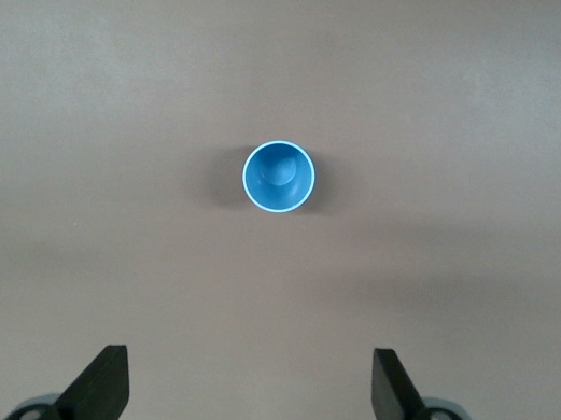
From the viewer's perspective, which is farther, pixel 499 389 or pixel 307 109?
pixel 499 389

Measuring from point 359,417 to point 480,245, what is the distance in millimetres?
315

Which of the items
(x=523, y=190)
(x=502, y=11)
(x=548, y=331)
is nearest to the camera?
(x=502, y=11)

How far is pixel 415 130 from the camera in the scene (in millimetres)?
549

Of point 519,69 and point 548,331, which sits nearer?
point 519,69

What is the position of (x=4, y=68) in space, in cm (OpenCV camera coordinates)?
(-35.4, -18.2, 52.9)

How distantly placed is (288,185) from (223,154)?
96mm

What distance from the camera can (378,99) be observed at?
54.1 centimetres

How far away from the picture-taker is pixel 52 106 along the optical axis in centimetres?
53.9

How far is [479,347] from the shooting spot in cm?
61.1

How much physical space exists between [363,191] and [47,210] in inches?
16.96

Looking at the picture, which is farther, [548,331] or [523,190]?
[548,331]

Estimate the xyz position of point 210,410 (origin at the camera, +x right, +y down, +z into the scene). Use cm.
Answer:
(-10.5, 30.3, 62.8)

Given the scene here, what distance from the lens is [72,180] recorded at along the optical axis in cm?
55.9

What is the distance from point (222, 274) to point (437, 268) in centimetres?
30.3

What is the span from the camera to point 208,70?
53.2cm

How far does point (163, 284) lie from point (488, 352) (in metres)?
0.484

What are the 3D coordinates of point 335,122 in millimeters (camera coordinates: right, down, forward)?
(72, -115, 546)

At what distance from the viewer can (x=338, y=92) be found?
1.767 feet

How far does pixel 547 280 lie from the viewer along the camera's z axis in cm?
59.0

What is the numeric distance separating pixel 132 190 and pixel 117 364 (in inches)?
17.76

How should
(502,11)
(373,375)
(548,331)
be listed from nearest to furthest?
1. (373,375)
2. (502,11)
3. (548,331)

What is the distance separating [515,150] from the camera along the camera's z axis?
55.4cm
